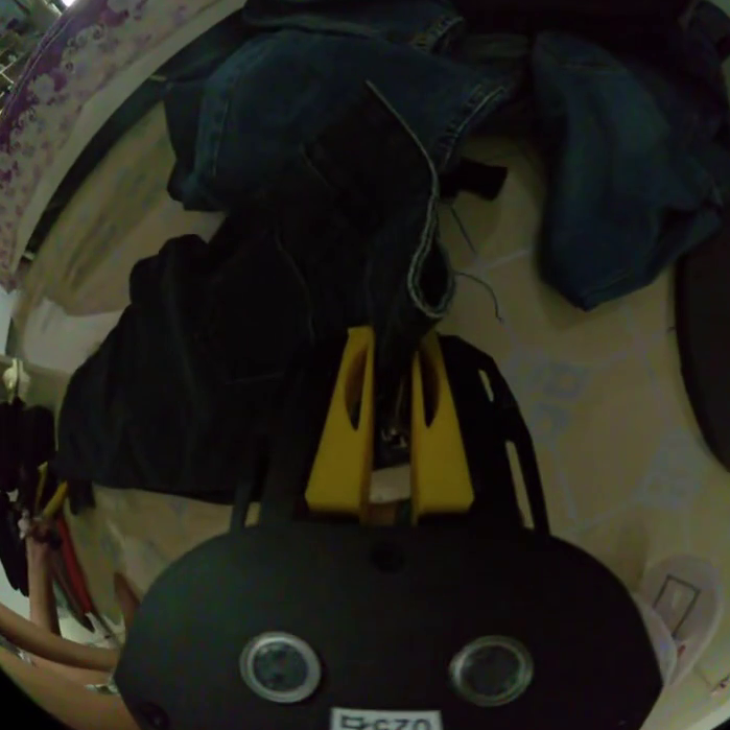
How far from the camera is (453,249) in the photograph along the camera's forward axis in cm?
19.6

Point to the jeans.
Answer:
[330, 130]

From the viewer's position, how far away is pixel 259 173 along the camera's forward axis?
0.19 m

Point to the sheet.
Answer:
[570,401]

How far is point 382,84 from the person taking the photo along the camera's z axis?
5.05 inches

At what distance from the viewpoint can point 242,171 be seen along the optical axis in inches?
7.38

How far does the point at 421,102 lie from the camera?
5.00 inches

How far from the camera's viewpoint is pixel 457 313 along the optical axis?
19.1 centimetres

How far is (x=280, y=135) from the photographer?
16.4 centimetres
